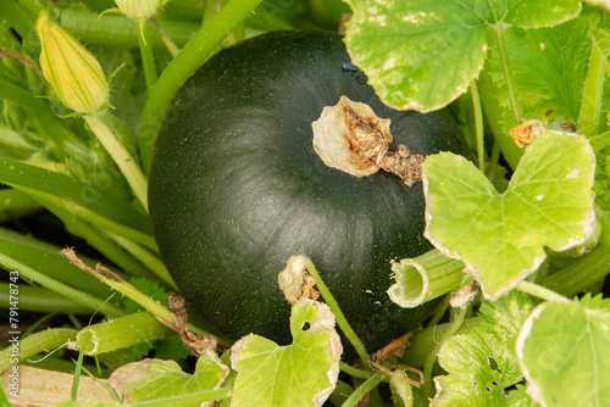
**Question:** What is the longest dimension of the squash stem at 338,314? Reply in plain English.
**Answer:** I make the squash stem at 338,314 about 7.4 cm.

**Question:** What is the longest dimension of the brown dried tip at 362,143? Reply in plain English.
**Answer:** I make the brown dried tip at 362,143 about 7.1 cm.

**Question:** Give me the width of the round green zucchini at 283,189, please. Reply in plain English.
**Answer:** Around 19.8 cm, I'd say.

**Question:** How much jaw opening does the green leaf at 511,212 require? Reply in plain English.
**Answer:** 9.1 cm wide.

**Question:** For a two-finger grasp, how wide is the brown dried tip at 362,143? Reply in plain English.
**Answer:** Just about 3.9 cm.

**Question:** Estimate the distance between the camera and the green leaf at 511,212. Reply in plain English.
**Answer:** It's roughly 52.3 cm from the lens.

